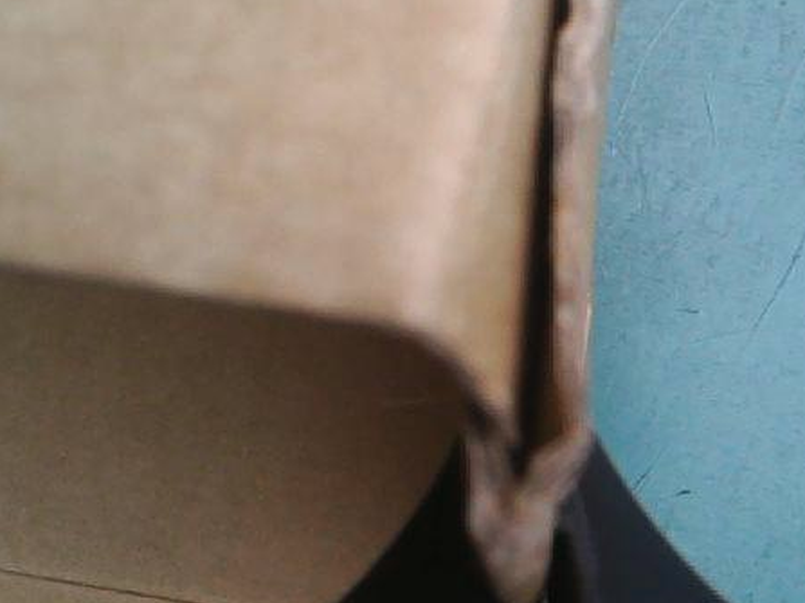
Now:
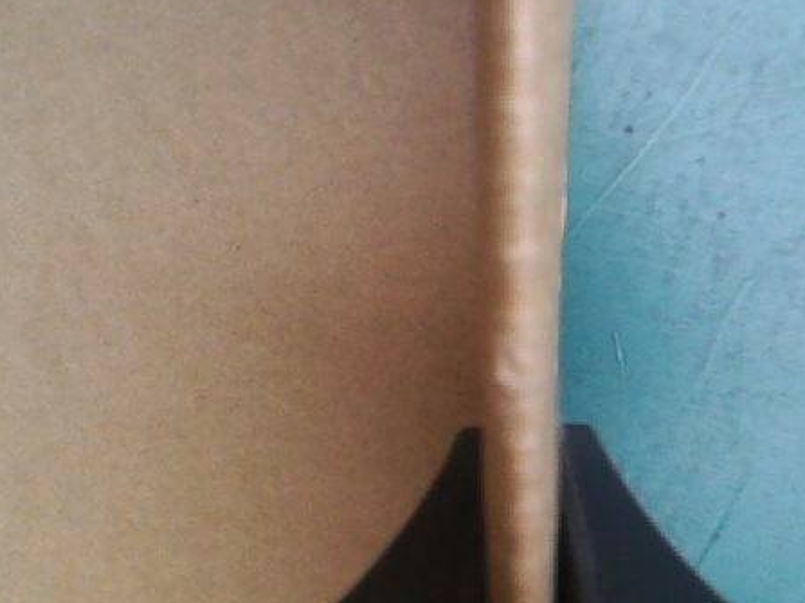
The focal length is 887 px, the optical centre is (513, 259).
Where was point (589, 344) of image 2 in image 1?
[687, 105]
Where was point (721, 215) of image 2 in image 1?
[782, 3]
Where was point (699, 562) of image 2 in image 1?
[785, 278]
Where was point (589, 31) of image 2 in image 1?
out of view
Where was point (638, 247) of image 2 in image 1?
[722, 29]
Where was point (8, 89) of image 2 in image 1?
out of view
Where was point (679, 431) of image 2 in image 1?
[761, 172]
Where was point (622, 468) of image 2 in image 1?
[718, 204]
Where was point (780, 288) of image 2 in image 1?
out of view
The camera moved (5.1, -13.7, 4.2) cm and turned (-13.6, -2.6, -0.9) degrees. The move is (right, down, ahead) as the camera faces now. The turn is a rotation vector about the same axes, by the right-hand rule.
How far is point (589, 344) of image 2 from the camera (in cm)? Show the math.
Match in image 1: (687, 105)
Lens distortion: small
With the camera's turn undone = (687, 105) rotated by (13.6, 2.6, 0.9) degrees = (748, -125)
Parallax in y = -125 - 344 = -469 px
Pixels from centre = -125 - 259 = -384 px
Depth = (focal length · move down - pixels from centre · move ahead) / parallax = (887 · (-13.7) - (-384) · 4.2) / (-469) = (-12151.9 - (-1612.8)) / (-469) = -10539.1 / (-469) = 22.5 cm
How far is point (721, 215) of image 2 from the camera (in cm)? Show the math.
Match in image 1: (782, 3)
Lens distortion: small
With the camera's turn undone = (782, 3) rotated by (13.6, 2.6, 0.9) degrees = (864, -248)
Parallax in y = -248 - 215 = -463 px
Pixels from centre = -248 - 259 = -507 px
Depth = (focal length · move down - pixels from centre · move ahead) / parallax = (887 · (-13.7) - (-507) · 4.2) / (-463) = (-12151.9 - (-2129.4)) / (-463) = -10022.5 / (-463) = 21.6 cm
